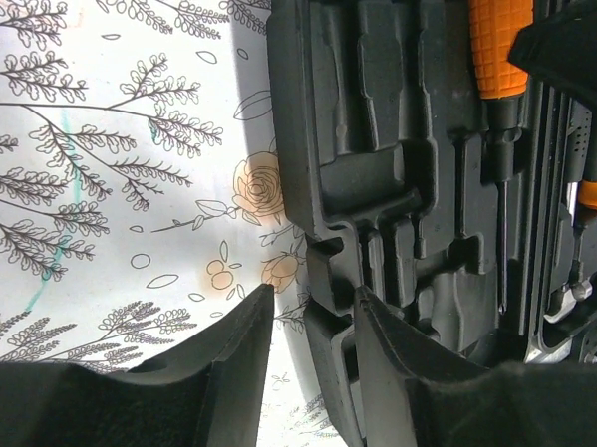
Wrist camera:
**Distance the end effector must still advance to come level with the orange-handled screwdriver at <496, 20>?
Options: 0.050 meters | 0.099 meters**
0.099 meters

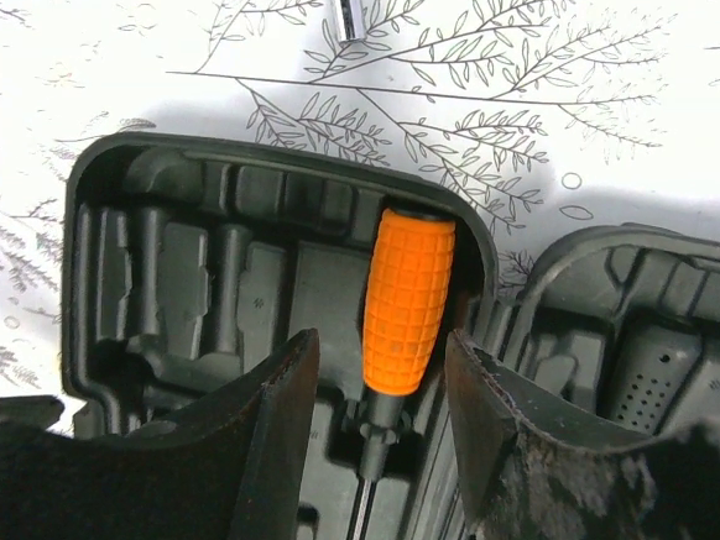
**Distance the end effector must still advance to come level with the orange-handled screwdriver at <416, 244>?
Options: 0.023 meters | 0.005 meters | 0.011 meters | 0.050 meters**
0.023 meters

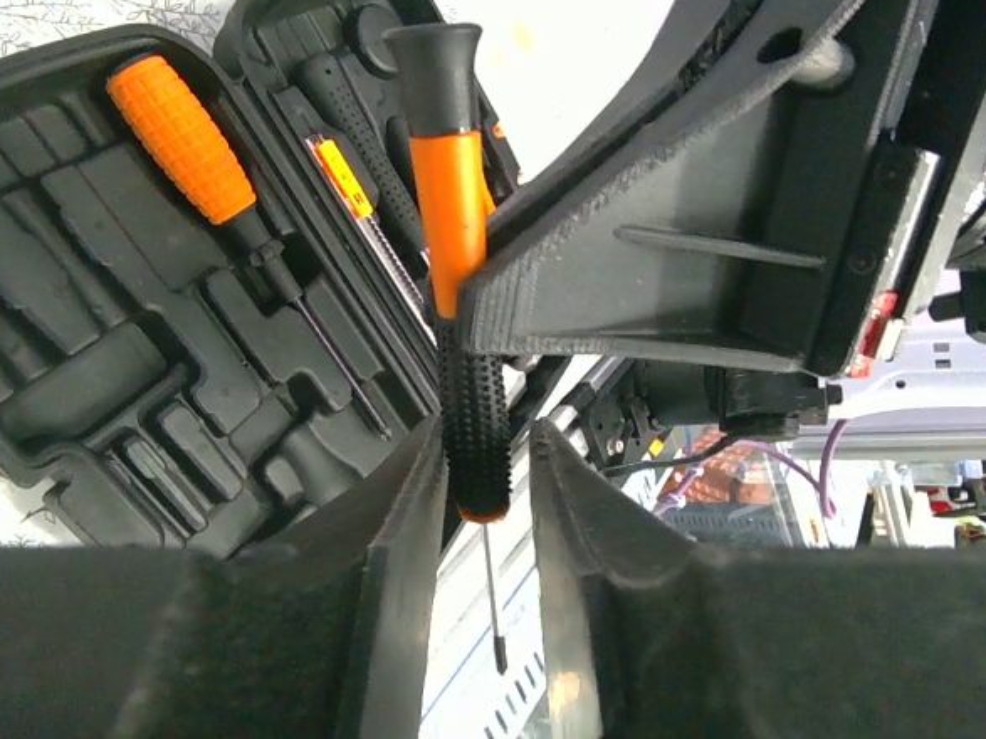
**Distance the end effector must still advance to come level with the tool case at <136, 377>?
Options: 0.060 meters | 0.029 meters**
0.060 meters

